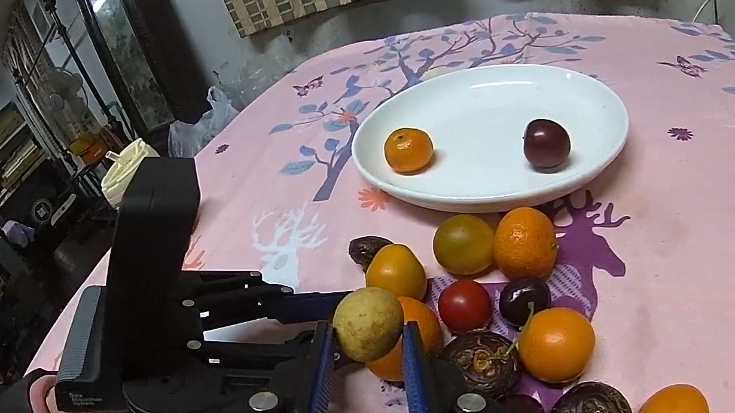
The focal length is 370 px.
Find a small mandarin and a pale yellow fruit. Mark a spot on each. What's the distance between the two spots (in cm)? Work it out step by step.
Small mandarin: at (408, 150), depth ≈ 30.3 cm
Pale yellow fruit: at (368, 324), depth ≈ 12.1 cm
Offset across the image ≈ 10.9 cm
Depth offset = 30.3 - 12.1 = 18.2 cm
Straight-line distance = sqrt(offset across the image^2 + depth offset^2) = sqrt(10.9^2 + 18.2^2) = 21.2 cm
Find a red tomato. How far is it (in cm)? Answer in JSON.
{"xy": [463, 305], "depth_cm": 19.1}
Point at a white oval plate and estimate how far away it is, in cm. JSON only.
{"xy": [594, 168], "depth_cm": 20.7}
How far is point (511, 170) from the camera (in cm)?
28.2
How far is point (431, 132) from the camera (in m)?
0.368
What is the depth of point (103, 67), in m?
1.463
